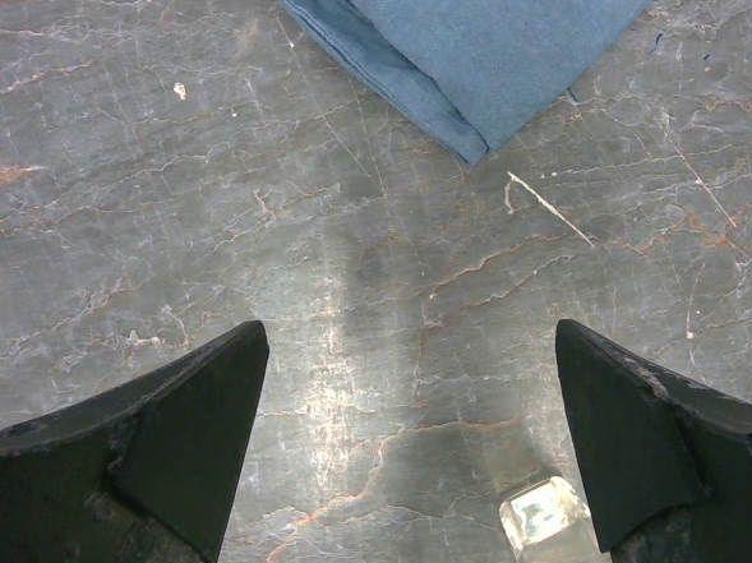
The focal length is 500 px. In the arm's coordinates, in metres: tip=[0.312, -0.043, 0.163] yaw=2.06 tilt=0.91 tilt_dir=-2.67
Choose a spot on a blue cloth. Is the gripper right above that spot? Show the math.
Blue cloth: at (469, 42)
Spot straight below the gripper: (406, 304)
Error right in the picture ≈ 0.035 m
Error up in the picture ≈ 0.142 m
Picture right, in the arm's axes = (cos(yaw), sin(yaw)) = (cos(2.06), sin(2.06)) = (-0.470, 0.883)
Picture up, in the arm's axes = (-sin(yaw), cos(yaw)) = (-0.883, -0.470)
Move = error right · picture right + error up · picture up = 0.035 · (-0.470, 0.883) + 0.142 · (-0.883, -0.470) = (-0.142, -0.036) m
Goal = tip + move = (0.312, -0.043) + (-0.142, -0.036) = (0.170, -0.079) m
Distance to move = √((-0.142)² + (-0.036)²) = 0.146 m
Lined up (within 0.02 m)? 0.146 ≥ 0.02, so no
